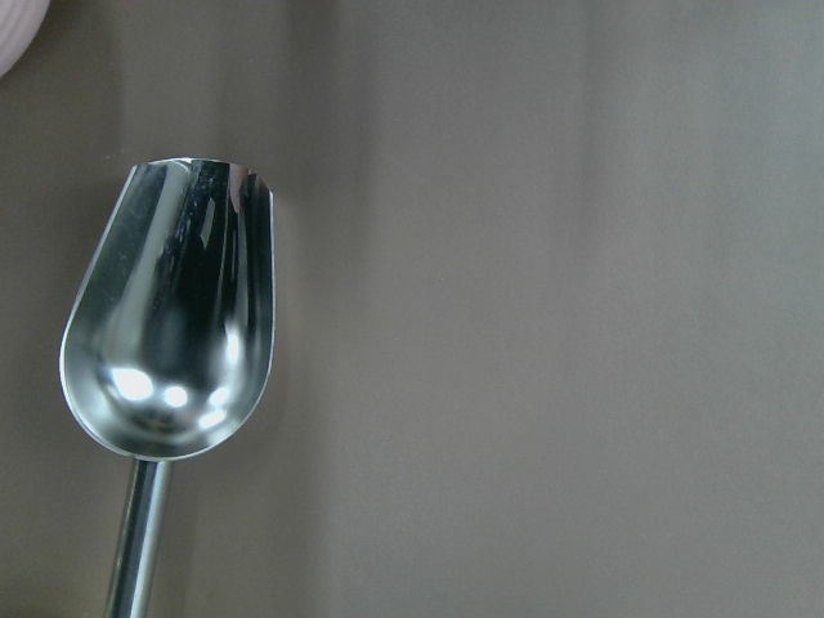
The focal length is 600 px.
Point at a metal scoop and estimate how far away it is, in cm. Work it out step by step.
Pixel: (170, 334)
Opposite edges: (60, 351), (247, 417)
Span in the image = √((247 − 60)² + (417 − 351)²) = 198 px
Physical span ≈ 9.2 cm
Distance = focal length × physical span / span in the image = 600 × 9.2 / 198 = 27.9 cm
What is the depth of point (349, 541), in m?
0.33
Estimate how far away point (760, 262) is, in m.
0.31
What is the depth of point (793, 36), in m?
0.30
